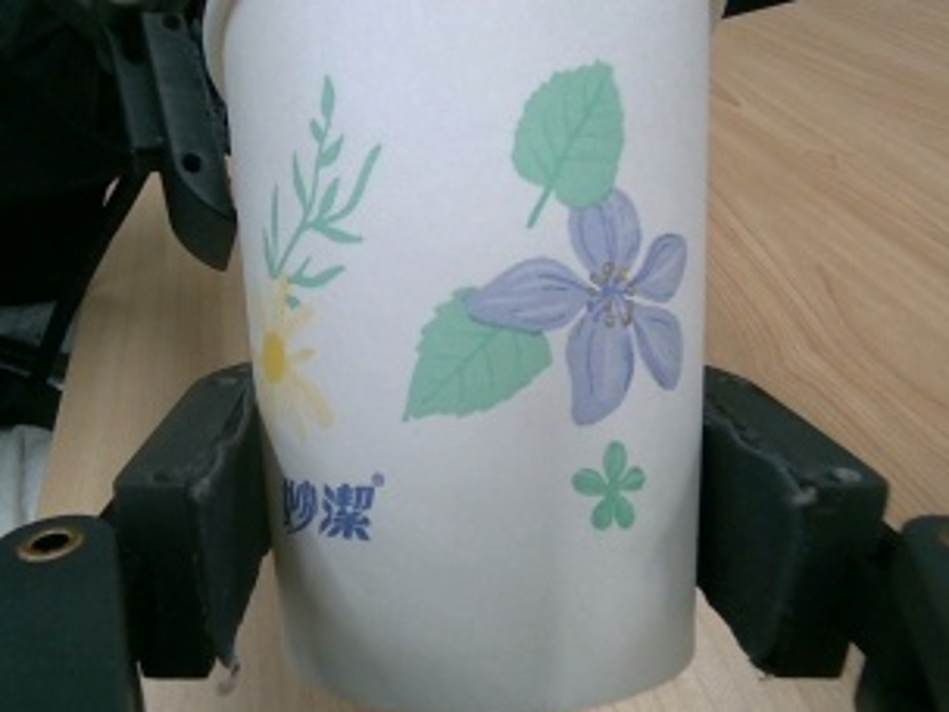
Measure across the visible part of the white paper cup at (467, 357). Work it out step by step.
True size: about 5.2 cm
Edge pixels: (254, 357), (700, 357)
Apparent size = 700 - 254 = 446 px
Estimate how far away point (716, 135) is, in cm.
39.0
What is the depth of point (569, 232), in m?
0.068
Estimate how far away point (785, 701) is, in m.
0.183
